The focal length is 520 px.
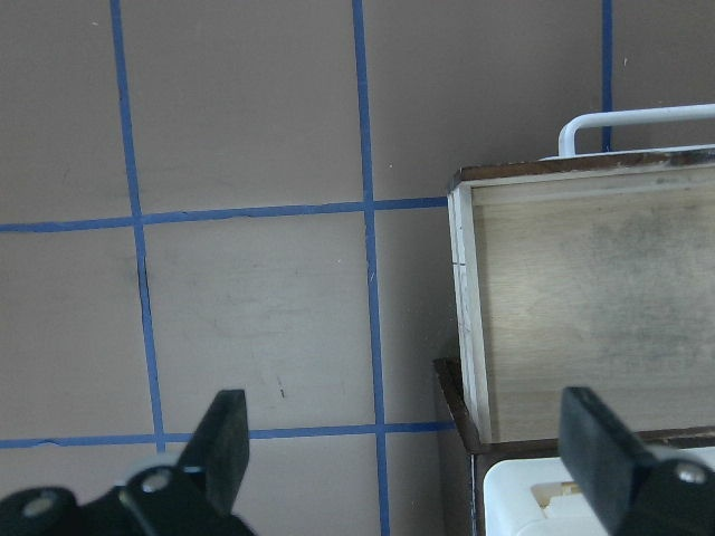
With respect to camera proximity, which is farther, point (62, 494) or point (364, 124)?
point (364, 124)

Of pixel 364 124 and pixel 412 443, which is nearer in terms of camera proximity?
pixel 364 124

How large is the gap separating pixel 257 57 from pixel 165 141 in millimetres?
125

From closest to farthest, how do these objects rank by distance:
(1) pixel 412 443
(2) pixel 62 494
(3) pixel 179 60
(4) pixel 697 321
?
(2) pixel 62 494
(4) pixel 697 321
(3) pixel 179 60
(1) pixel 412 443

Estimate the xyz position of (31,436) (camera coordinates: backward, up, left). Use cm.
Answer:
(-56.7, -18.5, 36.5)

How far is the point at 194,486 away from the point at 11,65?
0.585m

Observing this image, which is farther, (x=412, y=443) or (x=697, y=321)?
(x=412, y=443)

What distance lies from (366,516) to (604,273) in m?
0.361

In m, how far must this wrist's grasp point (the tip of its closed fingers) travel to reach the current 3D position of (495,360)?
0.278

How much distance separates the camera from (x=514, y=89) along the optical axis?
516 millimetres

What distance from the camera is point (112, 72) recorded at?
52.3 centimetres

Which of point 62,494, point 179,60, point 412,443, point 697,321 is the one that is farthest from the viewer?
point 412,443

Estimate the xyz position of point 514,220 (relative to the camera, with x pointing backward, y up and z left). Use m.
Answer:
(-0.418, 0.037, -0.118)

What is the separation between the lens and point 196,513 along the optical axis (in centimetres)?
8.4

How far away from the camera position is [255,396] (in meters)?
0.556

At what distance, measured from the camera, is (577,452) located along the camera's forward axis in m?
0.131

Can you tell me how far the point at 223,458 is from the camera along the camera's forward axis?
12.2 cm

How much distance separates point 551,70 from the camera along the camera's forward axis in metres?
0.513

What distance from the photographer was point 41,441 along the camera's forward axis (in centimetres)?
56.8

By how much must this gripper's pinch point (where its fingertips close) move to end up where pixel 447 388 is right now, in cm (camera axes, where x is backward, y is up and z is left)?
(-30.0, -6.8, -6.0)

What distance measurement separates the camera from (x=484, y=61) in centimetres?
51.4

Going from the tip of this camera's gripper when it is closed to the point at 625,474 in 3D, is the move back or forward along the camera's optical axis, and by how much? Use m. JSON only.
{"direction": "back", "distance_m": 0.052}

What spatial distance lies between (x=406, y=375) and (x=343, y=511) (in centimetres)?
16.7

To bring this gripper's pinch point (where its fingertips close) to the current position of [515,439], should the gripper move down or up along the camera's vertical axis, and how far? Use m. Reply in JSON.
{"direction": "down", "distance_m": 0.100}

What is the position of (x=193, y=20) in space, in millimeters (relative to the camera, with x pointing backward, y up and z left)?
(-516, 244, 171)

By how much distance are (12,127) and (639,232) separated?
0.601 m

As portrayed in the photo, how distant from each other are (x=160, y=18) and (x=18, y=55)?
0.494ft
